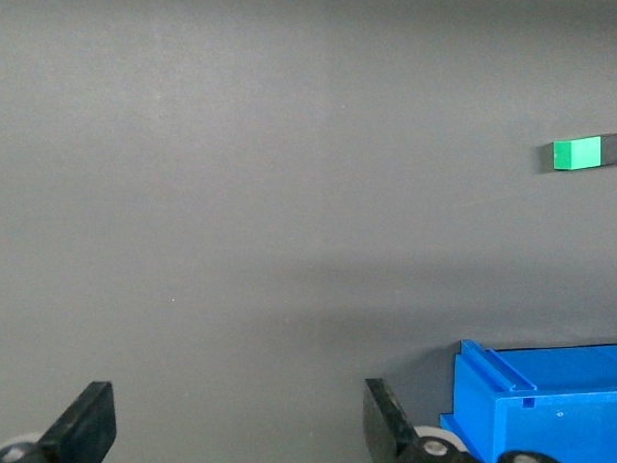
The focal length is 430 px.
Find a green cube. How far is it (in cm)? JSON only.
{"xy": [574, 154], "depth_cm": 52.1}
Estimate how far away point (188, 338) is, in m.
0.596
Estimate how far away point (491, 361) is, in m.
0.528
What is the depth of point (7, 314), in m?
0.589
